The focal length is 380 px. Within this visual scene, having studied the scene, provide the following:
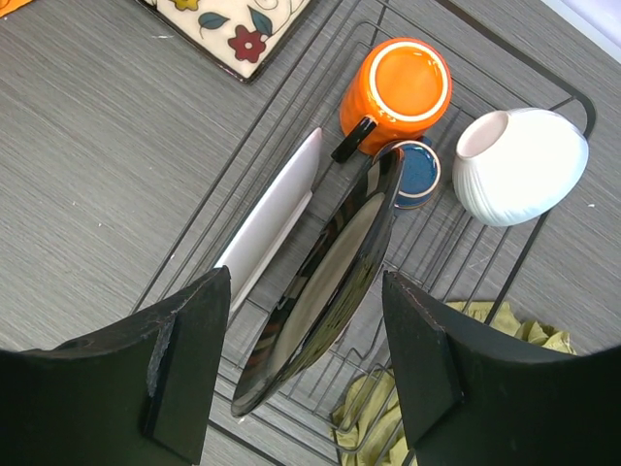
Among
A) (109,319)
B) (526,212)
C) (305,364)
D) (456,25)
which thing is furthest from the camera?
(456,25)

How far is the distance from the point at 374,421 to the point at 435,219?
224mm

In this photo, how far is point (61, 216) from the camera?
38.9 centimetres

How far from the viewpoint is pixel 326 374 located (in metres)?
0.402

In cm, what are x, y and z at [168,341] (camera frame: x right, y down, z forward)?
(-3.2, 2.4, 8.5)

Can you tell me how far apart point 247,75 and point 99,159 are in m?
0.180

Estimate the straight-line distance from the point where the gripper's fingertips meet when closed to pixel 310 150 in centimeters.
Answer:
11.6

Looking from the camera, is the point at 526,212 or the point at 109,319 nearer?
the point at 526,212

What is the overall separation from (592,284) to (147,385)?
51.8 cm

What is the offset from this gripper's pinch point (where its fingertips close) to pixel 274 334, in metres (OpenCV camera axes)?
(-0.032, 0.075, 0.198)

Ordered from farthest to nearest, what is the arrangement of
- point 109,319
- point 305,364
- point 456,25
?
1. point 456,25
2. point 109,319
3. point 305,364

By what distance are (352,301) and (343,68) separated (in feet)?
1.014

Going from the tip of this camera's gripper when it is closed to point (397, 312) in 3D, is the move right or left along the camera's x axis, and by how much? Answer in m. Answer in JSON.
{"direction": "right", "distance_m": 0.030}

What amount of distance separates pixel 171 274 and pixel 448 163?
1.077 feet

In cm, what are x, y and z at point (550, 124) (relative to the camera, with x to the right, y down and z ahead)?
(20.1, -9.1, 31.7)

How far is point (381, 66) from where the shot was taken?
12.68 inches

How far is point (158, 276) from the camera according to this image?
395 millimetres

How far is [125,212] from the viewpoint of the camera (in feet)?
1.299

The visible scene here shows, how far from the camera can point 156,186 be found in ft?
1.315

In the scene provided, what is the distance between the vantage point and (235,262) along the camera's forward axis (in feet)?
0.701

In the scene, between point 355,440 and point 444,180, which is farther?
point 444,180

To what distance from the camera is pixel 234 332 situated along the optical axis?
39.6 cm

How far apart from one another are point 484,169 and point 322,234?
0.542 ft

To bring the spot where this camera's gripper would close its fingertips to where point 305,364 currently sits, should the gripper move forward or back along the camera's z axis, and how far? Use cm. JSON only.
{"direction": "forward", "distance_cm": 7.9}

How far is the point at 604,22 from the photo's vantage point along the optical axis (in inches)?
18.52

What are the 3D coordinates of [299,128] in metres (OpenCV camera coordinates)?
(-0.014, -0.115, 0.422)

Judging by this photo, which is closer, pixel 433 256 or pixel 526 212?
pixel 526 212
